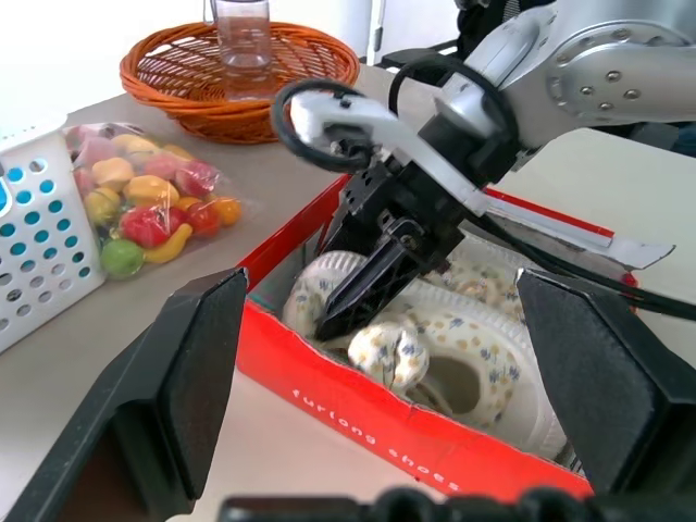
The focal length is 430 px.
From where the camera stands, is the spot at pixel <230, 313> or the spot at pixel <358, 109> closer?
the spot at pixel <230, 313>
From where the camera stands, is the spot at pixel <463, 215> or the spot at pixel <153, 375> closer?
the spot at pixel <153, 375>
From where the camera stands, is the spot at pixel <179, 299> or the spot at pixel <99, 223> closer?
the spot at pixel <179, 299>
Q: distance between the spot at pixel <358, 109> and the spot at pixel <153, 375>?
approximately 14 cm
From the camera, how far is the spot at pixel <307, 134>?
approximately 17 cm
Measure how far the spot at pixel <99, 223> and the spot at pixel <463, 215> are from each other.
approximately 25 cm
